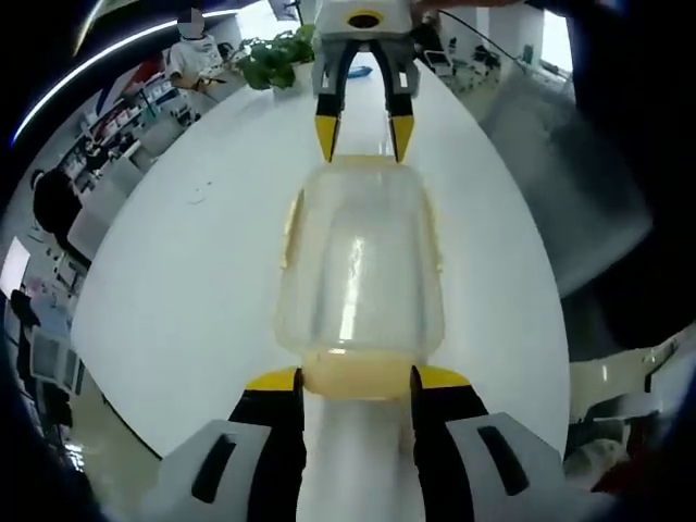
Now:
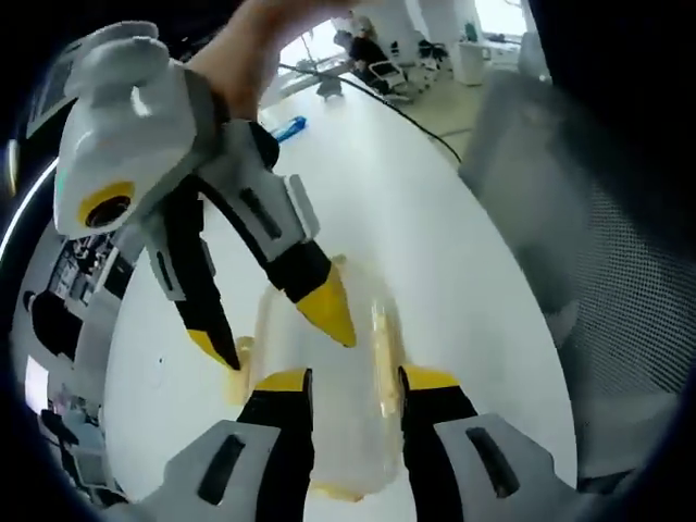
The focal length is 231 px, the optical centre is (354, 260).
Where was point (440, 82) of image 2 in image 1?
[484, 87]
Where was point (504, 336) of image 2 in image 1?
[494, 184]
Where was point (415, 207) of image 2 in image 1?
[449, 127]
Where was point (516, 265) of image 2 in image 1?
[503, 164]
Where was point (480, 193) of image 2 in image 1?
[489, 139]
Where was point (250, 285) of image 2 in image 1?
hidden
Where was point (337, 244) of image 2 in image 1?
hidden
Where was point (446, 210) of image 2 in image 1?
[467, 133]
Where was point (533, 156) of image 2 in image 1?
[525, 120]
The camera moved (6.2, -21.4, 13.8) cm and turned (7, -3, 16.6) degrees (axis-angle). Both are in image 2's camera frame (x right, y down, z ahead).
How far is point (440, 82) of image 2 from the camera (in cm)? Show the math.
Match in image 1: (484, 87)
Lens distortion: too large to triangulate
Estimated depth: about 282.7 cm
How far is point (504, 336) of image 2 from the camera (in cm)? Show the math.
Match in image 1: (494, 184)
Lens distortion: too large to triangulate
Estimated depth: about 17.0 cm
